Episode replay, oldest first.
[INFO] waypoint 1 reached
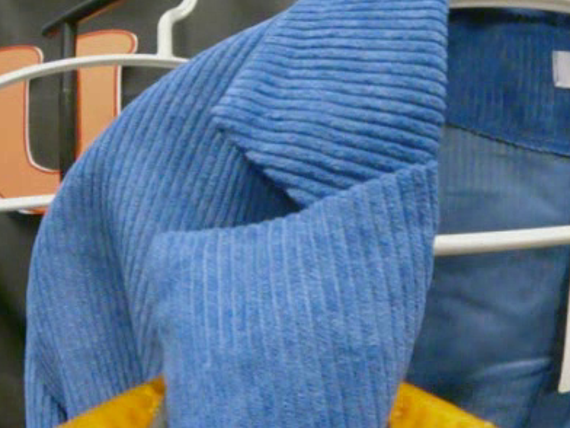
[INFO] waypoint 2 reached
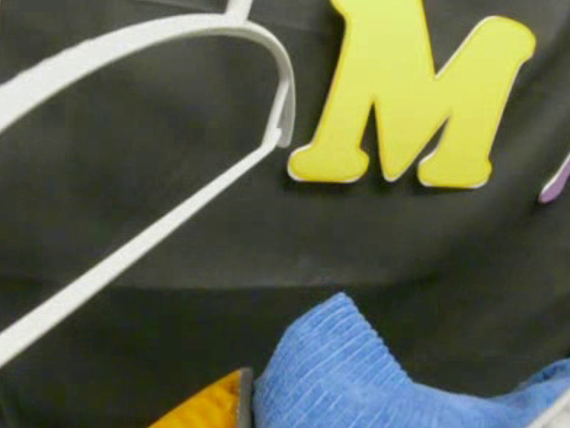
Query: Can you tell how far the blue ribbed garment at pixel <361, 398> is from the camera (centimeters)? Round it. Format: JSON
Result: {"answer_cm": 11}
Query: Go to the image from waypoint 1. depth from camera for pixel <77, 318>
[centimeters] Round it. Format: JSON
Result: {"answer_cm": 13}
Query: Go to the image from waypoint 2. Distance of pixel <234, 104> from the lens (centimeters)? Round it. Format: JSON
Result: {"answer_cm": 48}
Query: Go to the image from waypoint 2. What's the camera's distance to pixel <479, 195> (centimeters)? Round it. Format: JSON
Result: {"answer_cm": 68}
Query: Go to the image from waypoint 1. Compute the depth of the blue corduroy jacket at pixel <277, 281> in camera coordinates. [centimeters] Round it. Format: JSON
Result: {"answer_cm": 10}
